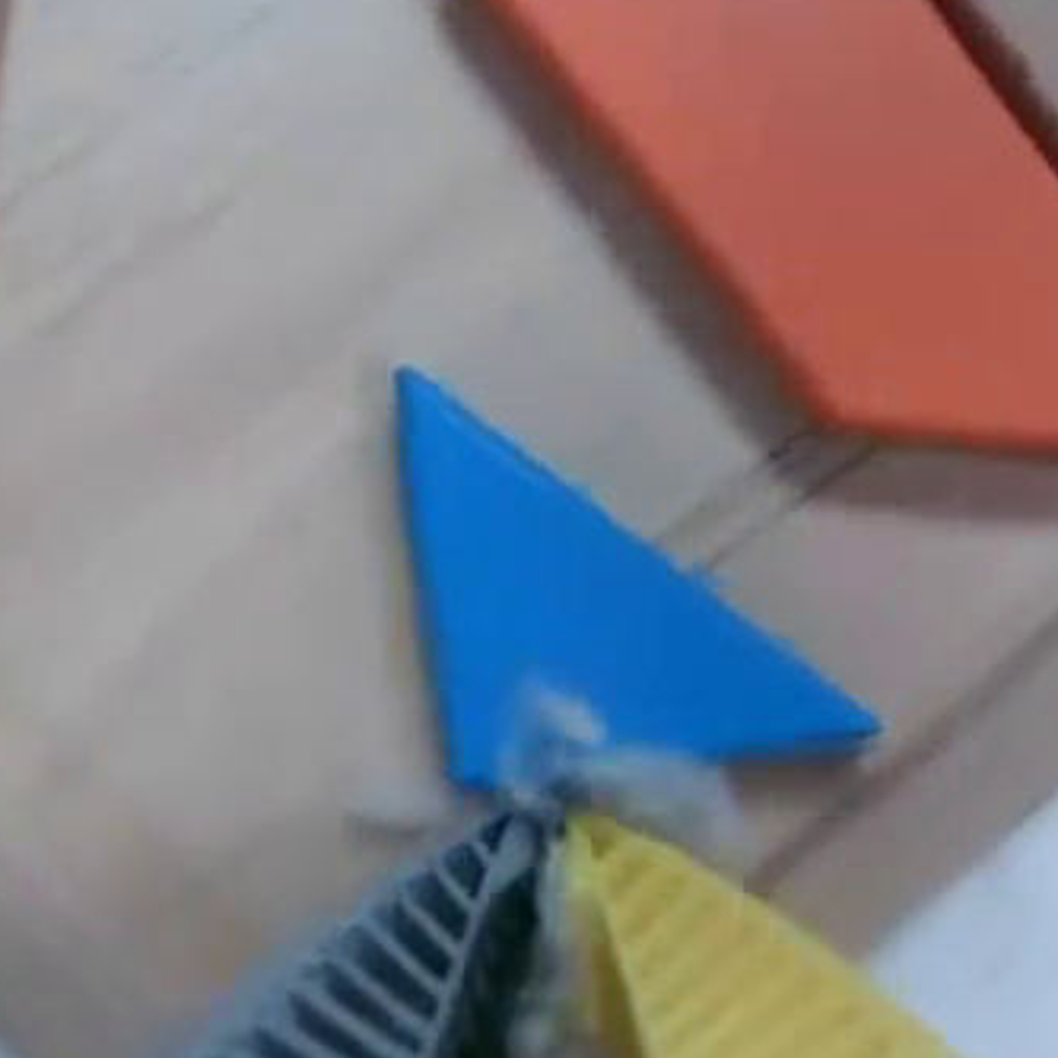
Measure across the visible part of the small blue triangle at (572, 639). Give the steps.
Real size ≈ 2.4 cm
Endpoints: (465, 784), (643, 544)
Apparent size = sqrt((643 - 465)^2 + (784 - 544)^2) = 299 px
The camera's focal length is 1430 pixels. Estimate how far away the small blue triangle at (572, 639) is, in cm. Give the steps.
Depth = focal length * real size / apparent size = 1430 * 2.4 / 299 = 11.5 cm
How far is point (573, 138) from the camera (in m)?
0.12
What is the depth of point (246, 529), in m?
0.12
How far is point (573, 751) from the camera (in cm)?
11.7
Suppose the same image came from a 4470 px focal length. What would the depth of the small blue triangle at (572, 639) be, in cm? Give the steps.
Depth = focal length * real size / apparent size = 4470 * 2.4 / 299 = 35.9 cm
